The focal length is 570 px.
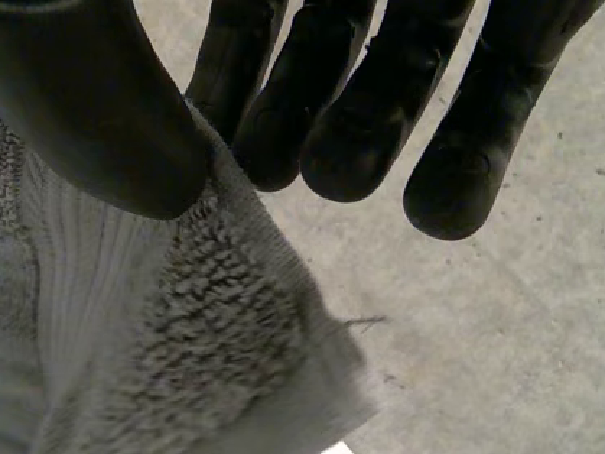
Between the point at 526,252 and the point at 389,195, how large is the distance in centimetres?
16.6

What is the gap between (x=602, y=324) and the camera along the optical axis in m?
0.635

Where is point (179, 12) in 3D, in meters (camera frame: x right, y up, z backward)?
(-0.165, 0.287, -0.758)

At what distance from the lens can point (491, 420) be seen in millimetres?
681

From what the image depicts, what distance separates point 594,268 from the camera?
63.3 cm

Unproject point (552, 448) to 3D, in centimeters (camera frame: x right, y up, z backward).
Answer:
(28.7, -25.6, -66.2)

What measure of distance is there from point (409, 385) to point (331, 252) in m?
0.190

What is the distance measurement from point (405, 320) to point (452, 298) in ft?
0.207

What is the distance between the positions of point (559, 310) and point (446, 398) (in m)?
0.167

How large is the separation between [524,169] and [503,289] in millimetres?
137

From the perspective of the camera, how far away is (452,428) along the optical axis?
69.6 cm

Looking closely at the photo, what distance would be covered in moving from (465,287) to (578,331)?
12.8cm

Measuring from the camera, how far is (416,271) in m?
0.692

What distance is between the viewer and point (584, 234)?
63.3 cm

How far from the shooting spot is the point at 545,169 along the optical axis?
0.640 m

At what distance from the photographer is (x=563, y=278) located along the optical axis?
643 millimetres

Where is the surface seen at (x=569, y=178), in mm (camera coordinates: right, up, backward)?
(288, 52, -633)

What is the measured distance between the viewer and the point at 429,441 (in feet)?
2.316
